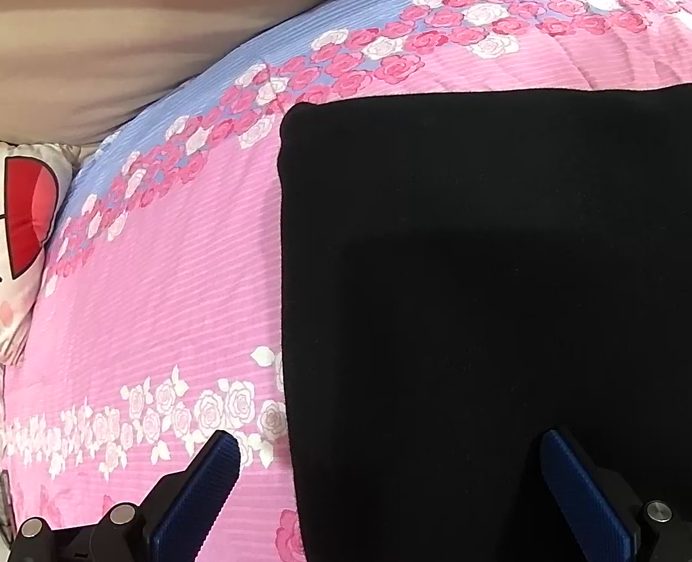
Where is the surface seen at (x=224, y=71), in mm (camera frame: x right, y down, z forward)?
(-146, -247, 377)

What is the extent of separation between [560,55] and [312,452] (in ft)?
0.897

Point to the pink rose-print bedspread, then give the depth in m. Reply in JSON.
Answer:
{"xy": [157, 335], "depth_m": 0.249}

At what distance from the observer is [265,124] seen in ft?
0.938

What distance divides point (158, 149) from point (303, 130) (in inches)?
11.77

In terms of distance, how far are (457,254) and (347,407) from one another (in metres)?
0.064

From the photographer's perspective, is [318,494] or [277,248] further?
[277,248]

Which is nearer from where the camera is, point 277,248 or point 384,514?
point 384,514

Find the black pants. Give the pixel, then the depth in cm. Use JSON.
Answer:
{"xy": [540, 335], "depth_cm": 10.7}

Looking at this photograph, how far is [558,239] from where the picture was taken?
11.4 cm

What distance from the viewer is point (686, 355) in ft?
0.271

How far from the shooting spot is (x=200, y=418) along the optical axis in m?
0.203

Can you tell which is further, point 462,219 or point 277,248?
point 277,248

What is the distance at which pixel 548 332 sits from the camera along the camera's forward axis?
10.6cm

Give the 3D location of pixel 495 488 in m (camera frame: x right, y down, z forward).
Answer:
(0.045, 0.063, 0.096)

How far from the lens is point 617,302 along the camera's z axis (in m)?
0.099

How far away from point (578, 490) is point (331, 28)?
15.75 inches

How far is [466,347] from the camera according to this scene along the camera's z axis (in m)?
0.115

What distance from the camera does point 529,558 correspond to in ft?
0.271
